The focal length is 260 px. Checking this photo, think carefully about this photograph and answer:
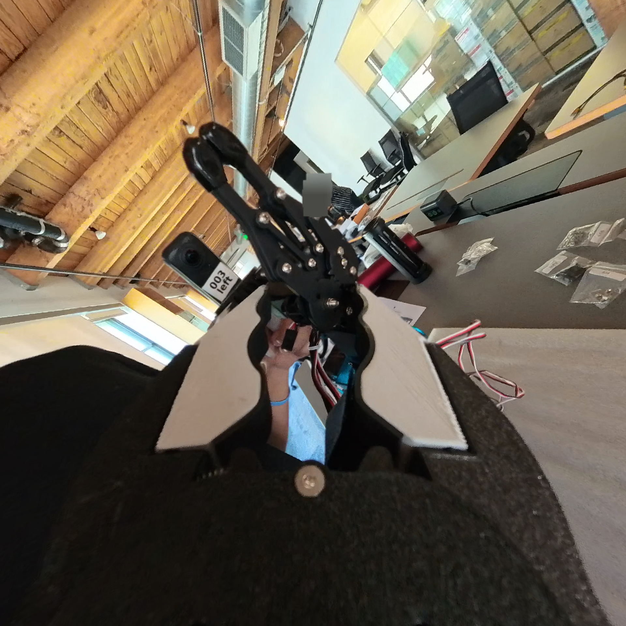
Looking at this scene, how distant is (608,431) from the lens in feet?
0.749

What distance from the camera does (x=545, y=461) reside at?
249 mm

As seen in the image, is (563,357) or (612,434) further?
(563,357)

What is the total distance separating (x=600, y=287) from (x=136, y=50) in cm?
381.6

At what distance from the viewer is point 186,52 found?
9.897 feet

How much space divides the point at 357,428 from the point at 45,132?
9.943 feet

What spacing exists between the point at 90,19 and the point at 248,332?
3.155 m

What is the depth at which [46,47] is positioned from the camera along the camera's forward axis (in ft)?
5.962

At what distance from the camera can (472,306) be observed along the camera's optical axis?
446 millimetres

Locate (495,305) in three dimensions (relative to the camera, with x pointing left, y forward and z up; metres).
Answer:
(-0.284, 0.410, 0.011)

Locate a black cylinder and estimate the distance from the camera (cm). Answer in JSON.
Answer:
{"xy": [396, 250], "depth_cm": 59.0}

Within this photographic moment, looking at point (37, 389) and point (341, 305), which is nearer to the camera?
point (341, 305)

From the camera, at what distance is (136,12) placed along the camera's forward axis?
1938 mm

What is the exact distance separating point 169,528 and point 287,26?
6340 millimetres

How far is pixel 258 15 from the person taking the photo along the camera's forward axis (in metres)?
2.436

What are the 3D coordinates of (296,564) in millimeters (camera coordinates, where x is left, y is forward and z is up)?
(3, 41, -40)

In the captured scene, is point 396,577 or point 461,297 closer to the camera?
point 396,577

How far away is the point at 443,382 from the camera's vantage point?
77mm
